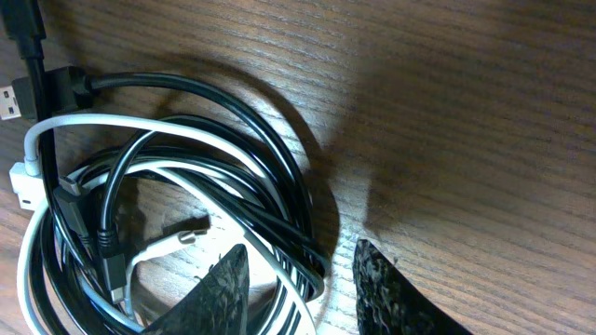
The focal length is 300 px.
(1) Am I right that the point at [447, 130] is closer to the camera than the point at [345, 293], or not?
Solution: Yes.
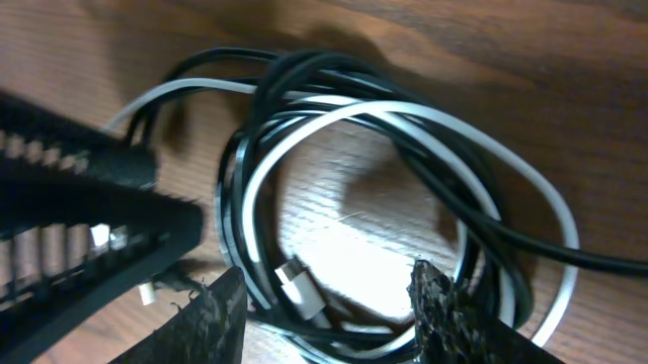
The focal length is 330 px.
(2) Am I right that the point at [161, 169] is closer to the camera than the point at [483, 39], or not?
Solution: No.
